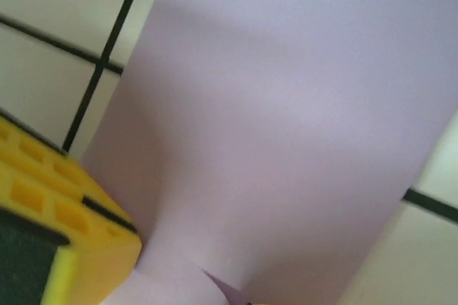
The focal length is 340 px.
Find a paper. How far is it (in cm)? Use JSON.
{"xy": [275, 116], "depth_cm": 10.4}
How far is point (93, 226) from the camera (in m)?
0.09
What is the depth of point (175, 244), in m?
0.11
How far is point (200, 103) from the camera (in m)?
0.11
